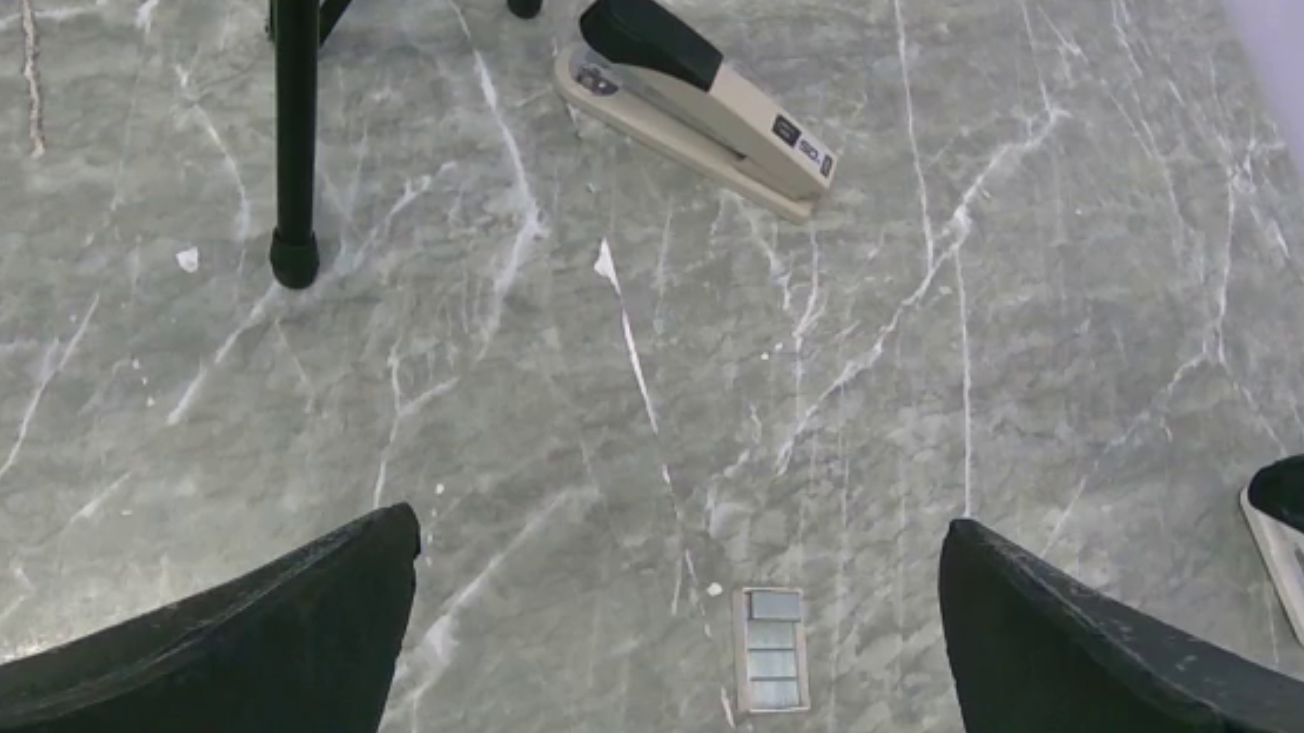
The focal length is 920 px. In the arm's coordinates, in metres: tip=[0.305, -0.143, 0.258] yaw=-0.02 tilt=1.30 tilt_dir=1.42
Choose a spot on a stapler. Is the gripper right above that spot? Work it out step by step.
Stapler: at (644, 71)
Spot straight below the gripper: (439, 684)
Gap right in the image ≈ 0.053 m
Gap up in the image ≈ 0.283 m
Image right, in the arm's axes = (cos(yaw), sin(yaw)) = (cos(-0.02), sin(-0.02)) = (1.000, -0.020)
Image up, in the arm's axes = (-sin(yaw), cos(yaw)) = (0.020, 1.000)
Move = gap right · image right + gap up · image up = 0.053 · (1.000, -0.020) + 0.283 · (0.020, 1.000) = (0.059, 0.282) m
New position = tip + move = (0.305, -0.143) + (0.059, 0.282) = (0.364, 0.139) m
Length of the move = √(0.059² + 0.282²) = 0.288 m
Lined up (within 0.02 m)? 0.288 ≥ 0.02, so no
